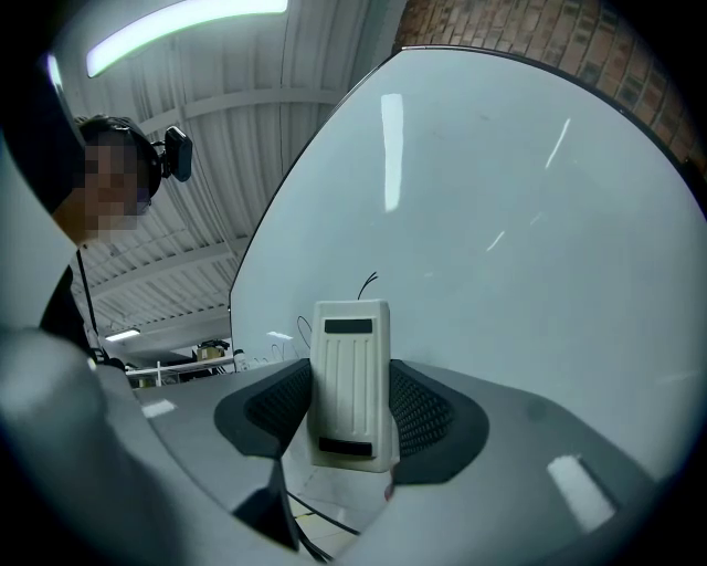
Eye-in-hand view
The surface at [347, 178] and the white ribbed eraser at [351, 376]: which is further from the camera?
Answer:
The surface at [347, 178]
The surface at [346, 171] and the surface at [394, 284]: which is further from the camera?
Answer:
The surface at [346, 171]
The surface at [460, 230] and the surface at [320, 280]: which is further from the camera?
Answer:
The surface at [320, 280]
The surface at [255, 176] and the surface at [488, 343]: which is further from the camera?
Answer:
The surface at [255, 176]
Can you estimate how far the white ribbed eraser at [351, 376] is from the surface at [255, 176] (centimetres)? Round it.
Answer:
176 cm
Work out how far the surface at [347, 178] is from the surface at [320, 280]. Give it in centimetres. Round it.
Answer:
16 cm
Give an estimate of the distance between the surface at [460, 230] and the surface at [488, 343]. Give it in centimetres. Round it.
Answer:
9 cm
